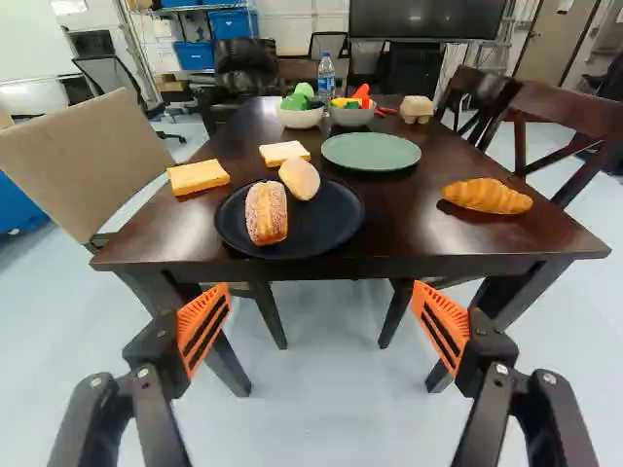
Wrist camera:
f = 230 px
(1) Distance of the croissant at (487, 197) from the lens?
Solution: 1.2 feet
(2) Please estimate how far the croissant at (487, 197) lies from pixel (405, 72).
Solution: 11.2 feet
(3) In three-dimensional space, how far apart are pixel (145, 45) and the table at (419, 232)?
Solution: 13.8 feet
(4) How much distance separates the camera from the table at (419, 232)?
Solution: 1.1 feet
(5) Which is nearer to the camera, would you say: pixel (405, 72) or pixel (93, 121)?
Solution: pixel (93, 121)
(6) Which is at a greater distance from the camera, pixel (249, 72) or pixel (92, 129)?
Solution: pixel (249, 72)
